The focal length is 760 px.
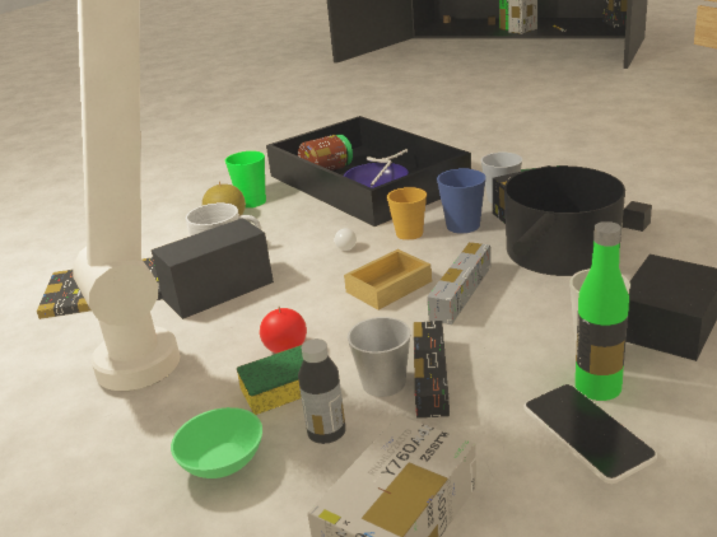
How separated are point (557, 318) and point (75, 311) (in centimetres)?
76.6

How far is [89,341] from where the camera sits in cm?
119.5

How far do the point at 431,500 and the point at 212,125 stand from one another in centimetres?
154.5

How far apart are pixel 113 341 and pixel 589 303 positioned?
0.630 m

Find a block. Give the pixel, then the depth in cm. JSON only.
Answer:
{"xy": [637, 215], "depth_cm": 132.0}

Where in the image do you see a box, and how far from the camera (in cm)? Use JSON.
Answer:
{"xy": [213, 266], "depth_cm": 122.0}

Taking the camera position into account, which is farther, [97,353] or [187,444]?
[97,353]

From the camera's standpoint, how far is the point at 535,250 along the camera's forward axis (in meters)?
1.222

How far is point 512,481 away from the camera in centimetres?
85.0

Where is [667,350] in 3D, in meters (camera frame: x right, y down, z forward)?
(0.423, 0.113, 1.015)

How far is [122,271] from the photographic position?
39.43 inches

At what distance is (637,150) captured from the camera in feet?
5.456

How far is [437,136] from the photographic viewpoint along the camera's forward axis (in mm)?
1858

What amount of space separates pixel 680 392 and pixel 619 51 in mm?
1779

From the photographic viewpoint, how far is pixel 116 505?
0.889 meters

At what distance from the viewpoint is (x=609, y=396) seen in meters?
0.947

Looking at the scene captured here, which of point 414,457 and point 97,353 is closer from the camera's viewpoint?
point 414,457

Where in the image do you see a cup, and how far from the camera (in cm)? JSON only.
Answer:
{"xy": [408, 213], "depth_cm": 135.2}

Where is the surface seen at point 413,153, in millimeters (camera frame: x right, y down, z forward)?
(123, -257, 1682)
